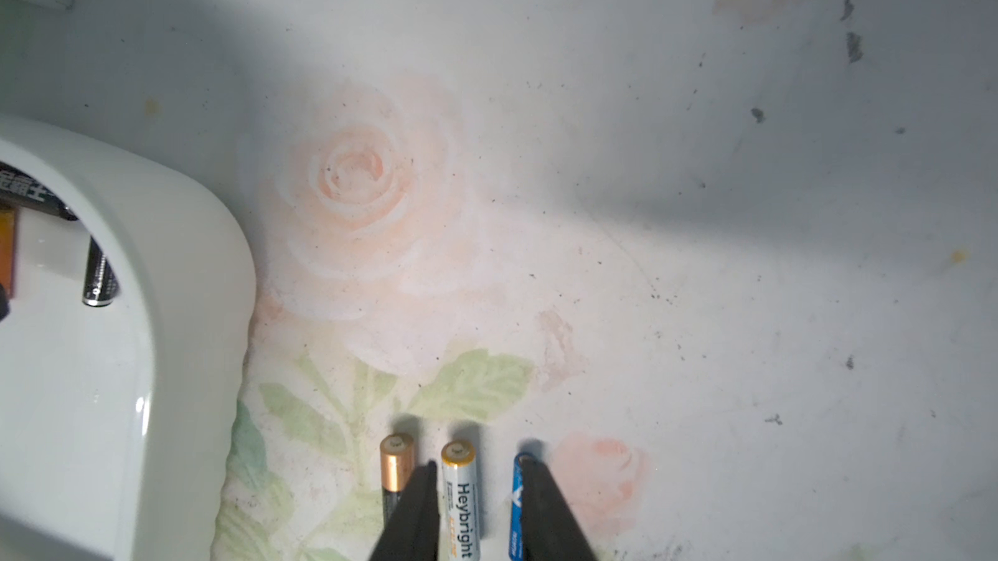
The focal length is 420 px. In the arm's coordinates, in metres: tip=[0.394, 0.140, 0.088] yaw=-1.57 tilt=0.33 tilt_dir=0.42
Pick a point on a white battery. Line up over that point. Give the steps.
White battery: at (461, 506)
Where the gripper would land: (493, 340)
Error right in the image ≈ -0.011 m
Error up in the image ≈ -0.062 m
Image right, in the arm's axes = (cos(yaw), sin(yaw)) = (cos(-1.57), sin(-1.57)) = (0.001, -1.000)
Image up, in the arm's axes = (-sin(yaw), cos(yaw)) = (1.000, 0.001)
Move = error right · image right + error up · image up = -0.011 · (0.001, -1.000) + (-0.062) · (1.000, 0.001) = (-0.062, 0.011) m
Target = tip + move = (0.394, 0.140) + (-0.062, 0.011) = (0.332, 0.151) m
Distance to move = √((-0.062)² + 0.011²) = 0.063 m
Lined up before the move (within 0.02 m)? 0.063 ≥ 0.02, so no
